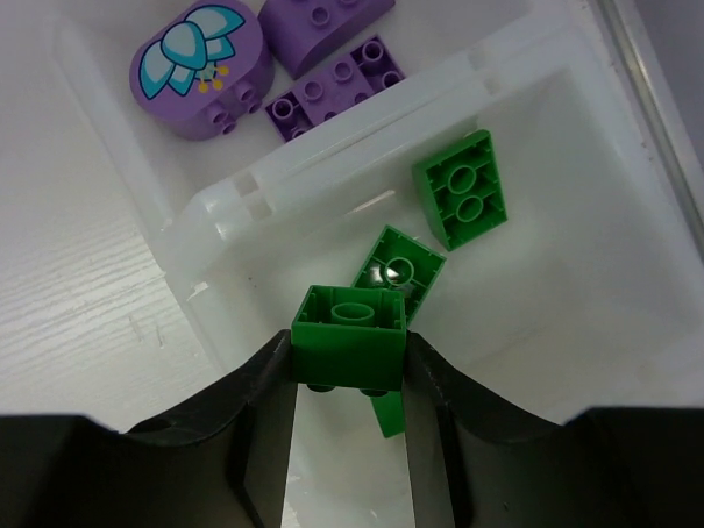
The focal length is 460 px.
- Is my end effector aligned on the lego at (459, 185) inside 3 cm?
= nope
- The green brick at (347, 328) closer than 1 cm to the fingertips?
= nope
- How far away from the viewer does the lego at (459, 185) sit in centimetres? Number only.
= 19.9
